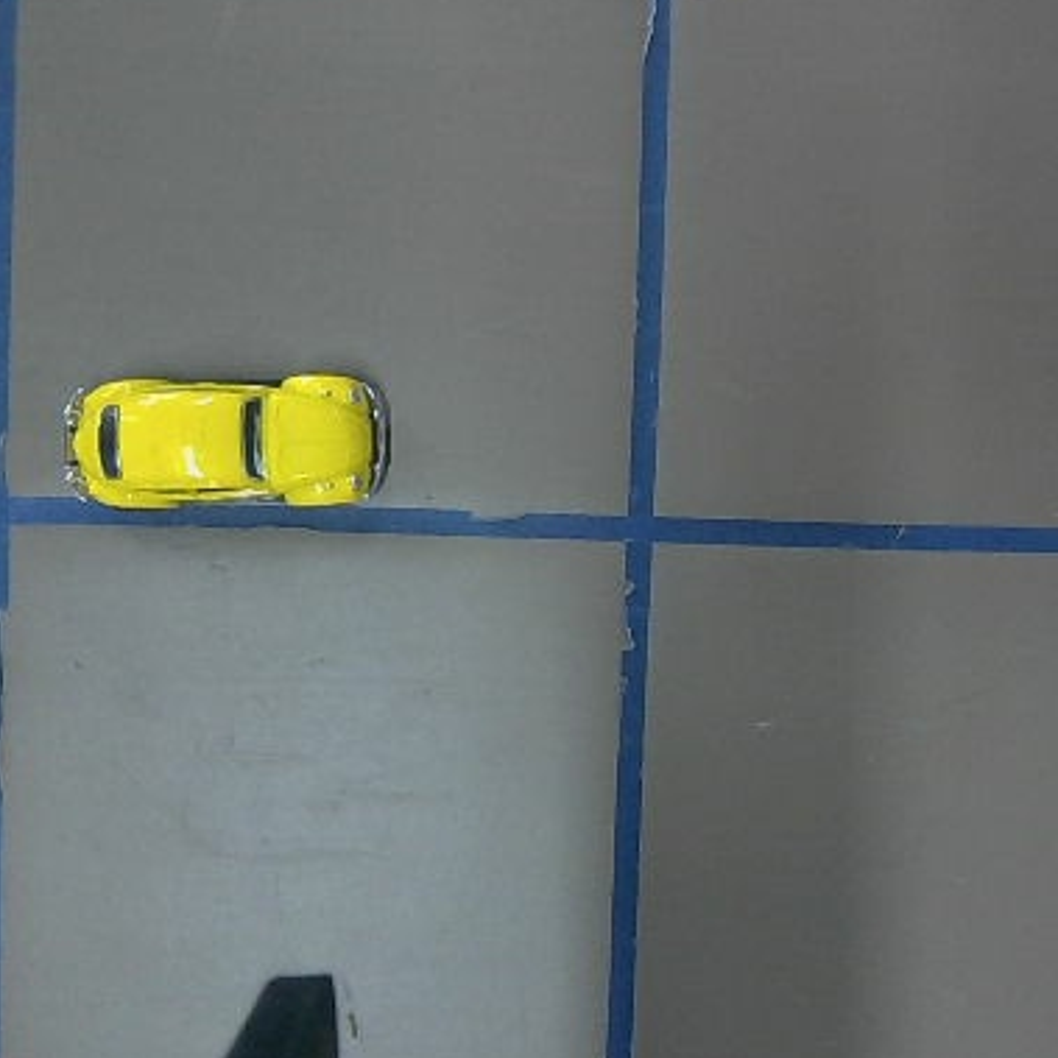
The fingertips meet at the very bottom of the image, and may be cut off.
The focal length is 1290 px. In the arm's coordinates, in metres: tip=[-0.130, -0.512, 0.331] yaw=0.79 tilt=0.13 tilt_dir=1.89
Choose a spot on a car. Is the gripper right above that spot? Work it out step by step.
Car: at (308, 439)
Where the gripper would land: (611, 695)
Gap right in the picture ≈ -0.107 m
Gap up in the picture ≈ 0.097 m
Picture right, in the arm's axes = (cos(yaw), sin(yaw)) = (cos(0.79), sin(0.79)) = (0.704, 0.710)
Picture up, in the arm's axes = (-sin(yaw), cos(yaw)) = (-0.710, 0.704)
Move = gap right * picture right + gap up * picture up = -0.107 * (0.704, 0.710) + 0.097 * (-0.710, 0.704) = (-0.144, -0.008) m
Goal = tip + move = (-0.130, -0.512) + (-0.144, -0.008) = (-0.274, -0.520) m
Distance to move = sqrt((-0.144)^2 + (-0.008)^2) = 0.144 m
Lined up (within 0.02 m)? 0.144 >= 0.02, so no
